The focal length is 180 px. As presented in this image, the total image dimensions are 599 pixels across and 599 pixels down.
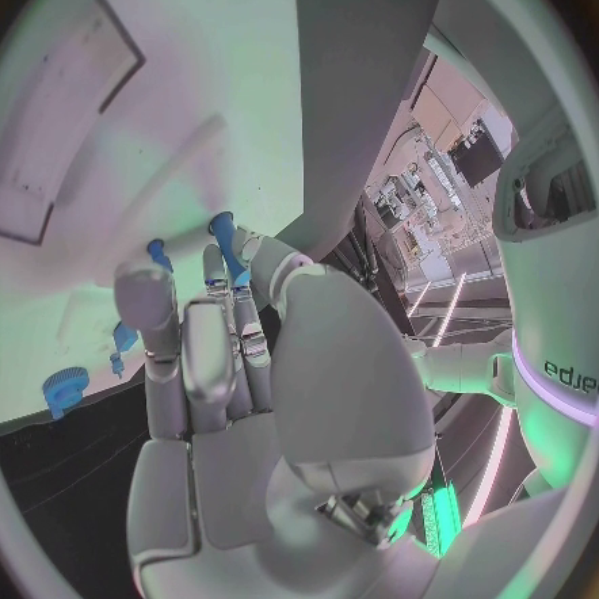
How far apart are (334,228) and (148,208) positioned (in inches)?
15.75

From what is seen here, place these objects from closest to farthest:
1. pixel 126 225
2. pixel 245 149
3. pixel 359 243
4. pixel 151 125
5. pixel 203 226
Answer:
pixel 151 125 < pixel 126 225 < pixel 245 149 < pixel 203 226 < pixel 359 243

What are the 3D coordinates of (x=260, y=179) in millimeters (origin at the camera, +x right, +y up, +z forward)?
(-29, 75, 129)

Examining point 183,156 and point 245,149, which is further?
point 245,149

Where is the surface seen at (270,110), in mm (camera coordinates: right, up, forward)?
(-15, 89, 85)

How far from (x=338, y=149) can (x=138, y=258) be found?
195mm

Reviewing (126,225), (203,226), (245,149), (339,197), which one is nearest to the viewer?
(126,225)

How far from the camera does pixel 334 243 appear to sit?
22.77 inches

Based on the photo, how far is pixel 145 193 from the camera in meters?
0.066

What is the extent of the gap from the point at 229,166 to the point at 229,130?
21 millimetres

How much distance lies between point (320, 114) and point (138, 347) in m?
0.297

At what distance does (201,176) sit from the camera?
0.285 feet

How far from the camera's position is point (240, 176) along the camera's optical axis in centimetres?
11.2

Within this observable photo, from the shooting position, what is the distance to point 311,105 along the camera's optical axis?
9.9 cm

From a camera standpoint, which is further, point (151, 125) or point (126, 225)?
point (126, 225)

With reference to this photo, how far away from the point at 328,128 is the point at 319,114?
0.074ft

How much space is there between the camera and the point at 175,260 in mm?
122

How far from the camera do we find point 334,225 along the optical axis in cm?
40.5

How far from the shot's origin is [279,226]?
222 mm

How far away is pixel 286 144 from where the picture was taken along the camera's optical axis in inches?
4.59

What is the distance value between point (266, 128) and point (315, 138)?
0.183 ft

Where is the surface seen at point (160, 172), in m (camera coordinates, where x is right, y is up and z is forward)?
(-0.067, 0.051, 0.066)

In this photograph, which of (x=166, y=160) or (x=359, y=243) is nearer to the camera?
(x=166, y=160)
